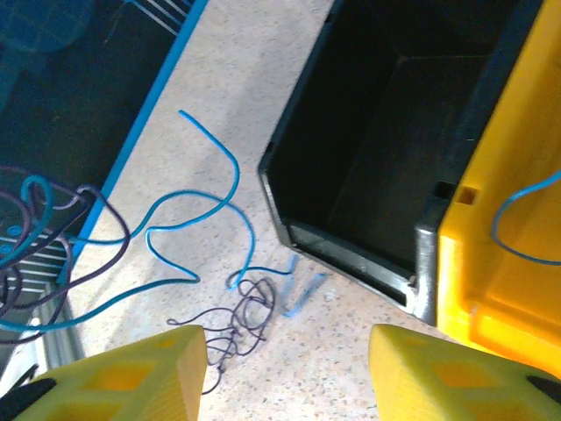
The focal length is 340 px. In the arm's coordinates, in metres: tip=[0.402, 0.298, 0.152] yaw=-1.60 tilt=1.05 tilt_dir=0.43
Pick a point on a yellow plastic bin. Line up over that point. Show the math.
Yellow plastic bin: pixel (511, 297)
Going straight down, the gripper lands at: (438, 355)
Error right in the image ≈ 0.042 m
Error up in the image ≈ 0.026 m
Image right, in the arm's axes = (cos(yaw), sin(yaw)) = (cos(-1.60), sin(-1.60)) = (-0.029, -1.000)
Image up, in the arm's axes = (-sin(yaw), cos(yaw)) = (1.000, -0.029)
Move = error right × image right + error up × image up = 0.042 × (-0.029, -1.000) + 0.026 × (1.000, -0.029) = (0.025, -0.043) m
Target = tip + move = (0.402, 0.298) + (0.025, -0.043) = (0.427, 0.255) m
Length of the move = √(0.025² + (-0.043)²) = 0.050 m
Lined up before the move (within 0.02 m)? 0.050 ≥ 0.02, so no
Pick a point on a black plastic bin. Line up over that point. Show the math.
Black plastic bin: pixel (398, 89)
Going straight down, the gripper lands at: (438, 355)
Error right in the image ≈ 0.009 m, ignoring height (the point only appears left of the landing spot because of the viewpoint)
Error up in the image ≈ 0.185 m
Image right, in the arm's axes = (cos(yaw), sin(yaw)) = (cos(-1.60), sin(-1.60)) = (-0.029, -1.000)
Image up, in the arm's axes = (-sin(yaw), cos(yaw)) = (1.000, -0.029)
Move = error right × image right + error up × image up = 0.009 × (-0.029, -1.000) + 0.185 × (1.000, -0.029) = (0.185, -0.014) m
Target = tip + move = (0.402, 0.298) + (0.185, -0.014) = (0.587, 0.284) m
Length of the move = √(0.185² + (-0.014)²) = 0.186 m
Lined up before the move (within 0.02 m)? 0.186 ≥ 0.02, so no
